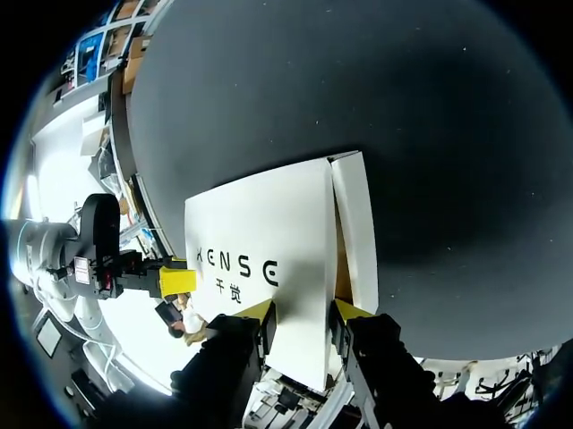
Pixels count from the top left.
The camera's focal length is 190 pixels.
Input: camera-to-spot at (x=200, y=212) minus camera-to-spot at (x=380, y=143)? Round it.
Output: Roughly 8 cm.
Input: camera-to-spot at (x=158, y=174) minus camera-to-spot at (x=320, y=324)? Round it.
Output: Roughly 26 cm.
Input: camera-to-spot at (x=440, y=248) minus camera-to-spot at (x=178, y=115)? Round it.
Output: Roughly -9 cm.
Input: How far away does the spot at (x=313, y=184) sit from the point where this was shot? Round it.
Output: Its depth is about 9 cm.
